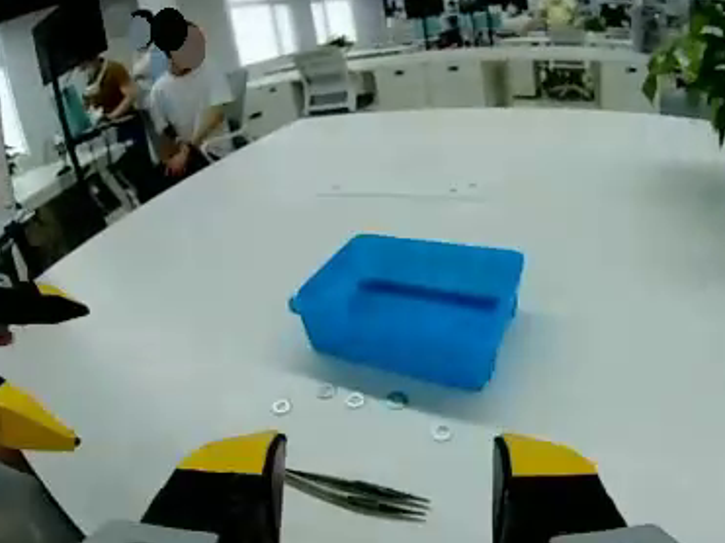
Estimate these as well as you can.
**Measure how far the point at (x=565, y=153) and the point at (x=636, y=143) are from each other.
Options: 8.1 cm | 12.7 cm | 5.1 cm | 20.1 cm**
12.7 cm

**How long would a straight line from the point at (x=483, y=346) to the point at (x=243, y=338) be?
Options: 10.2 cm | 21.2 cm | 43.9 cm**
21.2 cm

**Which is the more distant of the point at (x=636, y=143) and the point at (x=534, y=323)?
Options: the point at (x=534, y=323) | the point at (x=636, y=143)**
the point at (x=636, y=143)

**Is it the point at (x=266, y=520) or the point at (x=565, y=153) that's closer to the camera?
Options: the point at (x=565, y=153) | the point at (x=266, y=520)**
the point at (x=266, y=520)

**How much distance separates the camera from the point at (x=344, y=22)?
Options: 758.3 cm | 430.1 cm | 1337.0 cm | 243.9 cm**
430.1 cm

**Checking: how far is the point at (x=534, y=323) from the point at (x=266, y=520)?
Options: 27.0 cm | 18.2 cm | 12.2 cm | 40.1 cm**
27.0 cm

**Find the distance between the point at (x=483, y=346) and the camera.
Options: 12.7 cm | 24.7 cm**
24.7 cm

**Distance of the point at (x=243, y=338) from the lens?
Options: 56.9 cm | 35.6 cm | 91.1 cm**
35.6 cm

